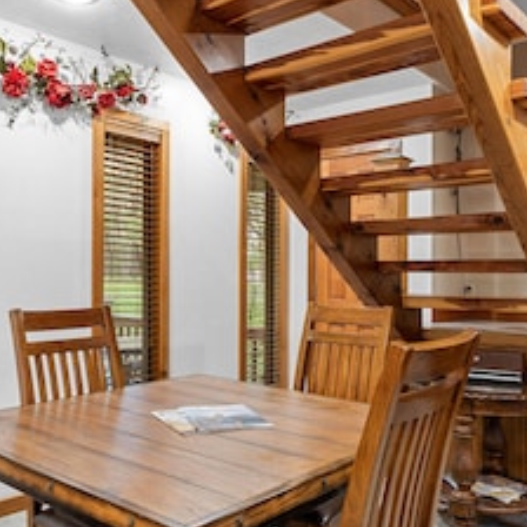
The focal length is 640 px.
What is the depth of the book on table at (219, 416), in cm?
191.5
